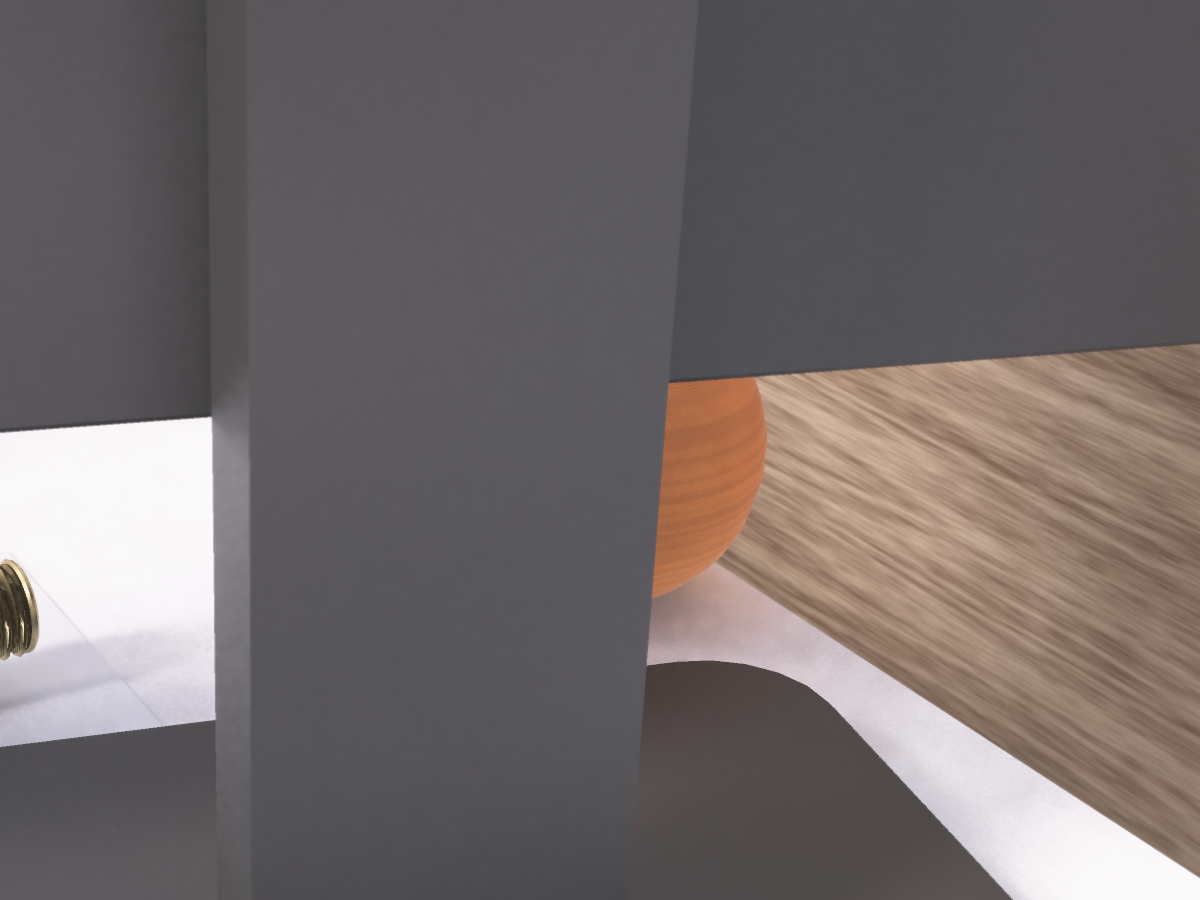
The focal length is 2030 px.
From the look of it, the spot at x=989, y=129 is 298mm from the camera.
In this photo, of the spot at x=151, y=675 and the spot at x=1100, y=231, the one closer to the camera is the spot at x=1100, y=231.
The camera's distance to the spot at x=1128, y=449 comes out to 700mm.
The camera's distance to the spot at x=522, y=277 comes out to 251mm.
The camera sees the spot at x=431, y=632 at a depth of 266mm.
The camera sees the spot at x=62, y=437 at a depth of 542mm.
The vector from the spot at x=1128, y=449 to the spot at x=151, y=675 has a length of 392mm.
